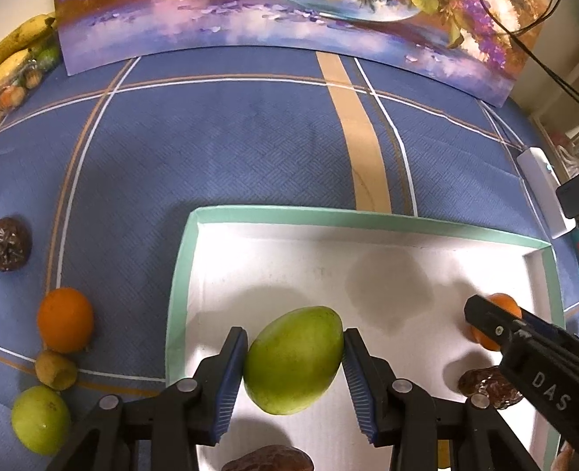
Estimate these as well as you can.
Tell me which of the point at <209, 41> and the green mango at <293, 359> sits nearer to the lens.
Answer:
The green mango at <293, 359> is nearer.
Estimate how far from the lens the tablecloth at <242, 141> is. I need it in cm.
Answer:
It's roughly 17.1cm from the lens.
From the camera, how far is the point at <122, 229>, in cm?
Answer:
Approximately 13.9cm.
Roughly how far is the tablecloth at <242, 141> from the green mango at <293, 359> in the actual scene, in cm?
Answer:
Straight line: 13.9cm.
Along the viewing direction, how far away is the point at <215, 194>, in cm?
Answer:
15.4cm or so.
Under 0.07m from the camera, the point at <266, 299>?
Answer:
no
